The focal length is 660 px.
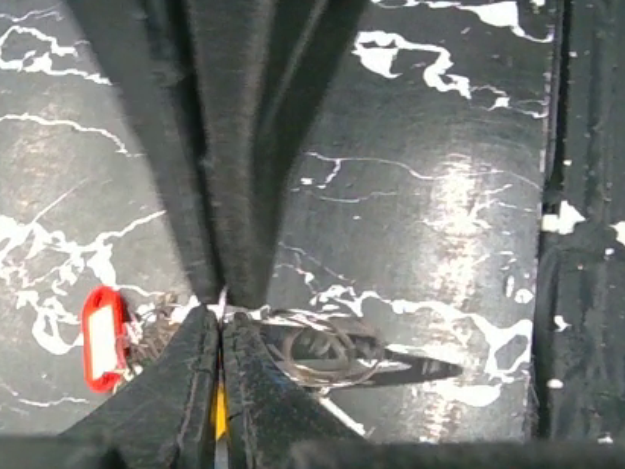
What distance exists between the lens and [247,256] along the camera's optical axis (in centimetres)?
13.2

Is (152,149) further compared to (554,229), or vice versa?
(554,229)

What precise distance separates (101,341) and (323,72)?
170 mm

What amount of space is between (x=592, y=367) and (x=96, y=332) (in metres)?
0.210

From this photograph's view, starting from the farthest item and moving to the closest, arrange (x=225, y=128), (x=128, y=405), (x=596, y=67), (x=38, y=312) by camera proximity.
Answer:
(x=596, y=67)
(x=38, y=312)
(x=225, y=128)
(x=128, y=405)

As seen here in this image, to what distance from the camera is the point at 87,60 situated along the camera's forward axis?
1.039ft

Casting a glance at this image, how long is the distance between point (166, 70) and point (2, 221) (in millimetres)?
222

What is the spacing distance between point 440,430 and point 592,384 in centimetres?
6.7

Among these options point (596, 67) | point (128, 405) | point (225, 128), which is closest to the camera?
point (128, 405)

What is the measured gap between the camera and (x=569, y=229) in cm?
30.5

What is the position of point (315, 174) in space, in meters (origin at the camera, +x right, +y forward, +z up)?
(0.000, 0.305, 0.027)

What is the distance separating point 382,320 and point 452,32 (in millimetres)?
142

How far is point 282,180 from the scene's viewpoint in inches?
5.79

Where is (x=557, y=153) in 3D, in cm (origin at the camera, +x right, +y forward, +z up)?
(10.9, 31.2, 3.7)

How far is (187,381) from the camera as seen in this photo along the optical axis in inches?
3.74

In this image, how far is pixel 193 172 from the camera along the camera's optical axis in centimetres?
12.2

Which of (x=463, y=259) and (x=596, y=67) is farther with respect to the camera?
(x=596, y=67)

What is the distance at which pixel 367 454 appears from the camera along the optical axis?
0.033 m

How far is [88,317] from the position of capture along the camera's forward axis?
0.275m

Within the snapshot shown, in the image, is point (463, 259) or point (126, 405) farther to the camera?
point (463, 259)

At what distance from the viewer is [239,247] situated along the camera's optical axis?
0.429 feet

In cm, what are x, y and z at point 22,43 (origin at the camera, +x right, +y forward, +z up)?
(-14.8, 31.8, 9.7)

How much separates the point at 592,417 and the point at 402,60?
7.00 inches
